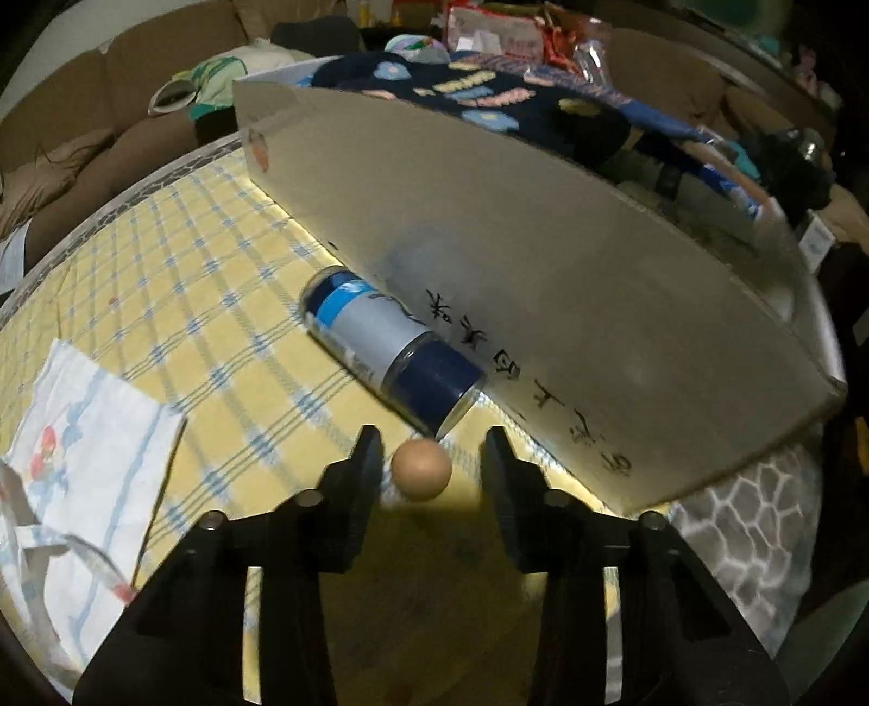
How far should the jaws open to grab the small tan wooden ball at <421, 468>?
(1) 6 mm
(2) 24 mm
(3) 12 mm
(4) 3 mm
(2) 24 mm
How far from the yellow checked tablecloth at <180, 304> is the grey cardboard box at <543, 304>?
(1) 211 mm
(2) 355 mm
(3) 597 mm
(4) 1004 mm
(1) 211 mm
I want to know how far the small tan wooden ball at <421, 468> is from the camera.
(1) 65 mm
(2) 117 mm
(2) 117 mm
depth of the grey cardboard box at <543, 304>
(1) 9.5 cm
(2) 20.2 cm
(1) 9.5 cm
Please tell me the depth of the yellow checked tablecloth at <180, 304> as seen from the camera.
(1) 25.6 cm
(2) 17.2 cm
(2) 17.2 cm
